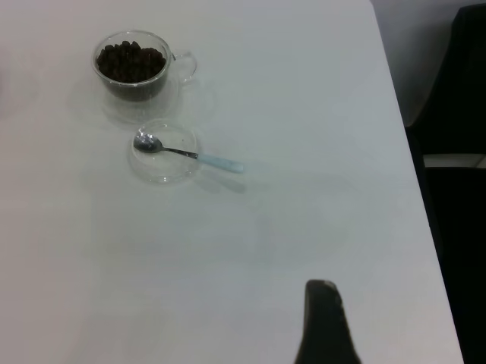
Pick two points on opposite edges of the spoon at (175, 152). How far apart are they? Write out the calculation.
Real size ≈ 13.2 cm
Opposite edges: (133, 139), (239, 172)
Apparent size = sqrt((239 - 133)^2 + (172 - 139)^2) = 111 px
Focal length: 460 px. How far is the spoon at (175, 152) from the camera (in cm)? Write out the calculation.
Distance = focal length * real size / apparent size = 460 * 13.2 / 111 = 54.7 cm
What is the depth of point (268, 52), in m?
0.645
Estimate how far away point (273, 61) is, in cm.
63.7
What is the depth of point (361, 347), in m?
0.451
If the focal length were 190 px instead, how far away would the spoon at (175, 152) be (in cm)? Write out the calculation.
Distance = focal length * real size / apparent size = 190 * 13.2 / 111 = 22.6 cm
